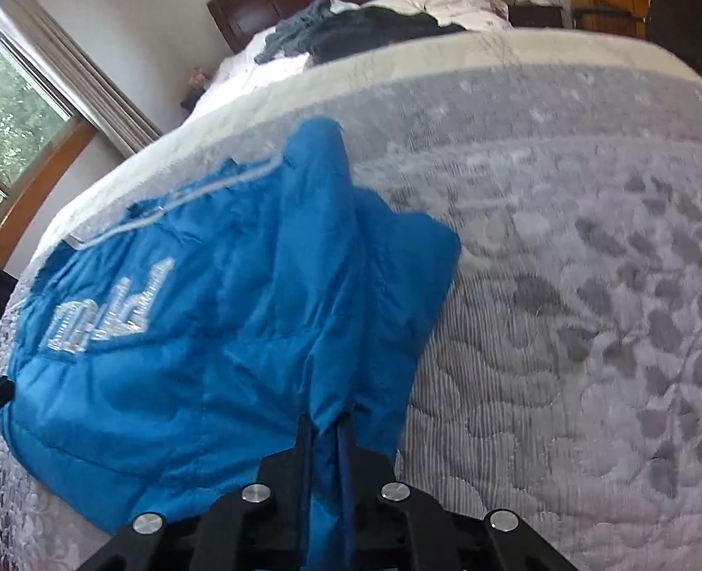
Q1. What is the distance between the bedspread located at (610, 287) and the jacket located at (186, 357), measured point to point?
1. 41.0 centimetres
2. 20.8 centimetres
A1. 2.

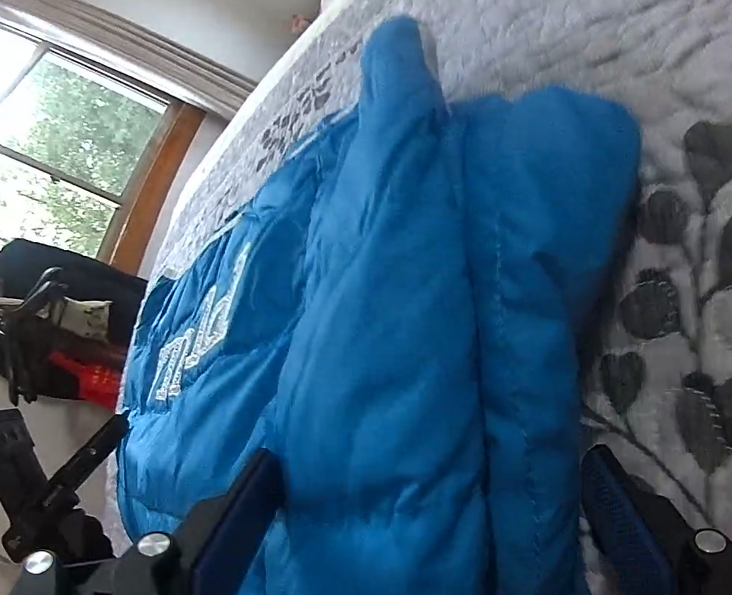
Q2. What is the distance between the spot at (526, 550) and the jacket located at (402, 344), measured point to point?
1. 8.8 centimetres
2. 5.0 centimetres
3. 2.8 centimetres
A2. 2.

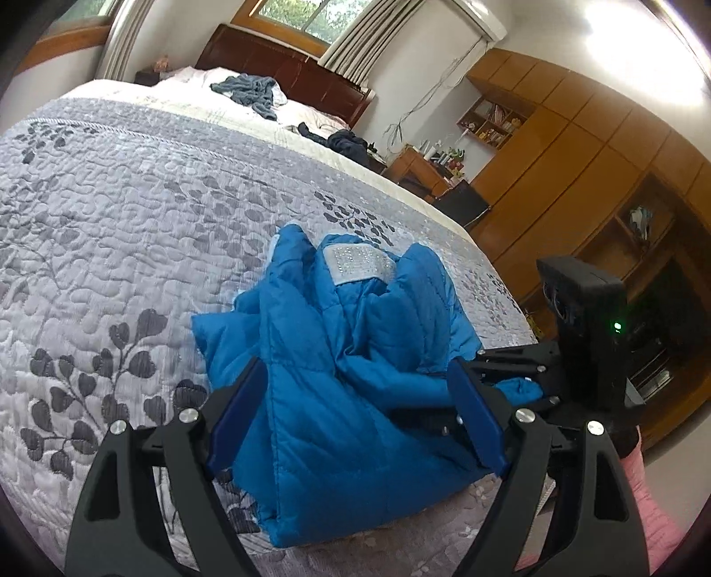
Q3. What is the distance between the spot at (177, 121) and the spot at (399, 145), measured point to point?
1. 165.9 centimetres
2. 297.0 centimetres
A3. 2.

